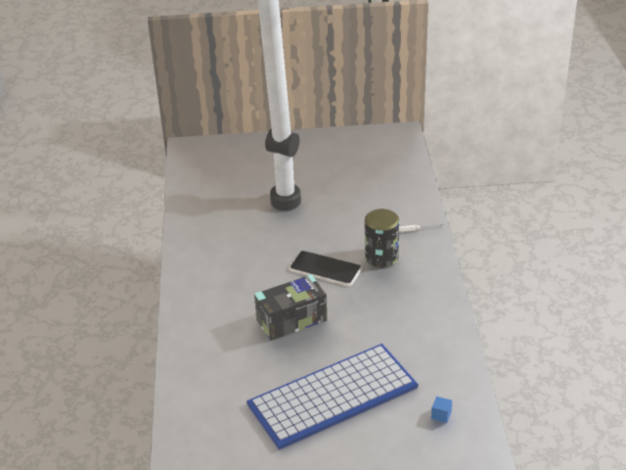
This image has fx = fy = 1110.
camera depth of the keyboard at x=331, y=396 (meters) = 2.09
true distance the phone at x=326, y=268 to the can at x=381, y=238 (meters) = 0.14
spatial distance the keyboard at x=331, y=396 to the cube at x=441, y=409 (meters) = 0.21
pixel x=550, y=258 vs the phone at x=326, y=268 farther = pixel x=550, y=258
